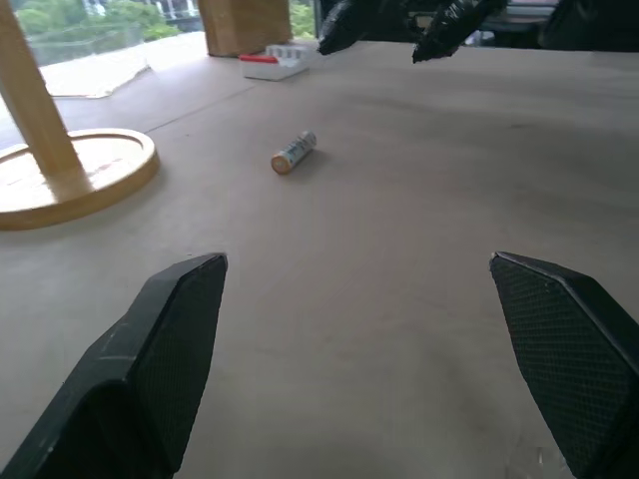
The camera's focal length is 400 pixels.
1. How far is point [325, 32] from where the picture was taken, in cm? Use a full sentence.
From the lens, point [325, 32] is about 31.9 cm away.
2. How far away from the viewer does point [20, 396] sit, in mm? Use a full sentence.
The distance from the camera to point [20, 396] is 130 mm.
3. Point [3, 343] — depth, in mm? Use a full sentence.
Point [3, 343] is at a depth of 151 mm.
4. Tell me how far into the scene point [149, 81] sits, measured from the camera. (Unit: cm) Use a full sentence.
The camera sees point [149, 81] at a depth of 49.6 cm.
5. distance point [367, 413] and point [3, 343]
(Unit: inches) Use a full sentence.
As the crow flies, point [367, 413] to point [3, 343] is 5.6 in.
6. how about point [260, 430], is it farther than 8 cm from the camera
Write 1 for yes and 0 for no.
1
